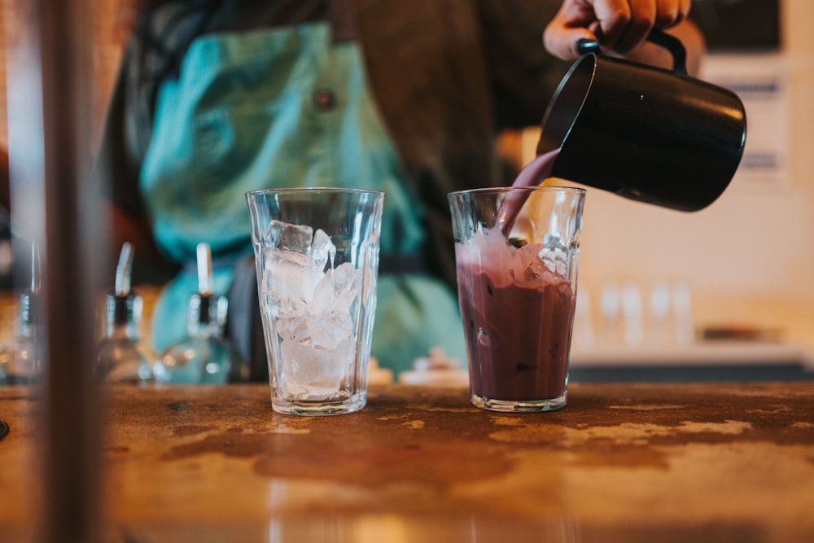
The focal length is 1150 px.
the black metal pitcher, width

~10.4 centimeters

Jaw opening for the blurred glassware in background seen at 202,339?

~5.4 centimeters

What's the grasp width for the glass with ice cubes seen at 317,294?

~6.8 centimeters

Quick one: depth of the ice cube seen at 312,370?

~68.0 centimeters

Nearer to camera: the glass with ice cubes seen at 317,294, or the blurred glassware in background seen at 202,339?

the glass with ice cubes

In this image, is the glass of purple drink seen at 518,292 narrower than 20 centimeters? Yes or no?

yes

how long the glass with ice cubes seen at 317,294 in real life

~13.3 centimeters

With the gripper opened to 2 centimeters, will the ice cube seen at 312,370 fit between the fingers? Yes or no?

no

